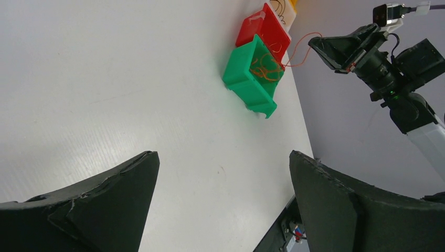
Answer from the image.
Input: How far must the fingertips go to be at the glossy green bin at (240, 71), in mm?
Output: 374 mm
